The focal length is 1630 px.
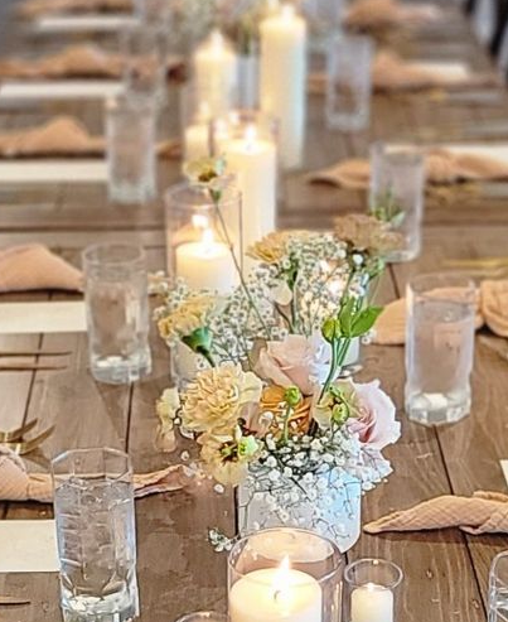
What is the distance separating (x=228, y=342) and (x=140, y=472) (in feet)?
0.97

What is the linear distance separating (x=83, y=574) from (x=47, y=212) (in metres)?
1.26

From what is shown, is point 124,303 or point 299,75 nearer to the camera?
point 124,303

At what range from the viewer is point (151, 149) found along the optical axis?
2698mm

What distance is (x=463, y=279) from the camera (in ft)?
6.65

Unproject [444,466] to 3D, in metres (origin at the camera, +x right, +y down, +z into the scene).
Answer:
(0.21, 0.17, 1.79)

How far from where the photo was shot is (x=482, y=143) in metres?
3.06

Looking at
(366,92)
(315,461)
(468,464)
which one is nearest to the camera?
(315,461)

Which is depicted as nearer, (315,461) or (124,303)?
(315,461)

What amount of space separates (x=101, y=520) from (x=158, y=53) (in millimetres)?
2014

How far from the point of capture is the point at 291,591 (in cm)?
123

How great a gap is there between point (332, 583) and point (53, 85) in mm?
2374

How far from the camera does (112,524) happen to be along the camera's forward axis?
4.92 feet

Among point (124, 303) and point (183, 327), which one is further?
point (124, 303)

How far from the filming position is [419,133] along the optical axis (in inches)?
123

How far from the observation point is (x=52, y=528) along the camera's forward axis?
1667mm

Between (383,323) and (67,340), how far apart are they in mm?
417

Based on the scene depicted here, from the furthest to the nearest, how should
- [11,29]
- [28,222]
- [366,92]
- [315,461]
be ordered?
[11,29], [366,92], [28,222], [315,461]

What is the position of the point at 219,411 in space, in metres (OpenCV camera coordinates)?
(-0.03, 0.08, 1.36)

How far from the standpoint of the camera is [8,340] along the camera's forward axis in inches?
85.1

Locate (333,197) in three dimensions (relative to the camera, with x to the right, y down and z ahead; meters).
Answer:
(0.13, -0.19, 2.72)

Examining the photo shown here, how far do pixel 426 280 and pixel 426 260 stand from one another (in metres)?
0.46

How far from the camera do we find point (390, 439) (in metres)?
1.46
